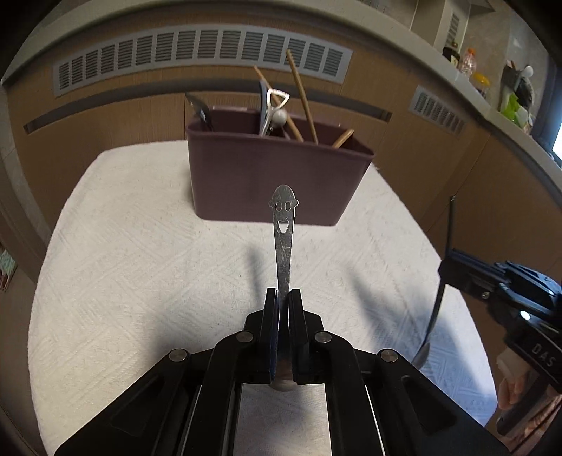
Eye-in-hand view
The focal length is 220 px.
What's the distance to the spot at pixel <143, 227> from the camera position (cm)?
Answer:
20.5 centimeters
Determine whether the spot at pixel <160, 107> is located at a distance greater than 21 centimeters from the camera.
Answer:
yep
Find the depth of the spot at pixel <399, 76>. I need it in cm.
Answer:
32.0 centimeters
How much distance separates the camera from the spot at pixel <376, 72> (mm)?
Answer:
313 millimeters
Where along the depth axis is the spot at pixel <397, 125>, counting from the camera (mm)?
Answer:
421 millimeters
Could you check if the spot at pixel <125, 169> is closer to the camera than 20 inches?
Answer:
yep
